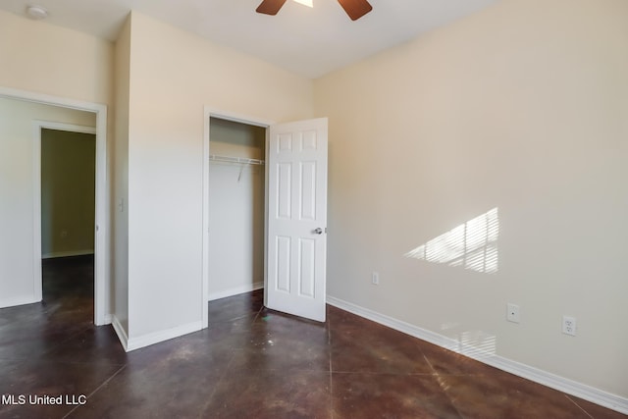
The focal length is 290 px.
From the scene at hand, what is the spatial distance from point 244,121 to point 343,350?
2.39m

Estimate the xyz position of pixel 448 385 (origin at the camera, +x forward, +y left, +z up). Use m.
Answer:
(1.96, -0.91, -1.18)

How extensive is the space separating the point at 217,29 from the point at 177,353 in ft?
9.04

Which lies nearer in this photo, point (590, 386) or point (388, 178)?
point (590, 386)

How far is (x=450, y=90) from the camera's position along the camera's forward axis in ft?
8.02

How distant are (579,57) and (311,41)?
80.0 inches

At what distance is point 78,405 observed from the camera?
5.59 ft

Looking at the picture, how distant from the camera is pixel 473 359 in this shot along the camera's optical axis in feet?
7.50

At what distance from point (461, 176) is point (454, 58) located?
98 centimetres

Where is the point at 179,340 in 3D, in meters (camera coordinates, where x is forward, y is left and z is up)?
(2.53, 1.17, -1.13)

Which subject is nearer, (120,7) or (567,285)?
(567,285)

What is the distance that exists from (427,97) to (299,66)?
1494 mm

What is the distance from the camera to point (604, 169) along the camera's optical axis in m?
1.77

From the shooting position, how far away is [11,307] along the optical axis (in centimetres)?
315

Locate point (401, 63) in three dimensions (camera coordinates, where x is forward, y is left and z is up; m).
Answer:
(2.76, -0.83, 1.38)

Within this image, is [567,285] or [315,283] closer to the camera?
[567,285]

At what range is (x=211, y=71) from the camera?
278cm

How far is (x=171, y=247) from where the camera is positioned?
256 cm

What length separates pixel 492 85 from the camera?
2213 millimetres

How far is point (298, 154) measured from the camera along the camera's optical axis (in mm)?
3074

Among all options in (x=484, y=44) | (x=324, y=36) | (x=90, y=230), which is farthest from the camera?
(x=90, y=230)

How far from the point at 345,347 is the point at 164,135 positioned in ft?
7.76

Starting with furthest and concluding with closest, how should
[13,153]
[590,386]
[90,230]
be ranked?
[90,230], [13,153], [590,386]
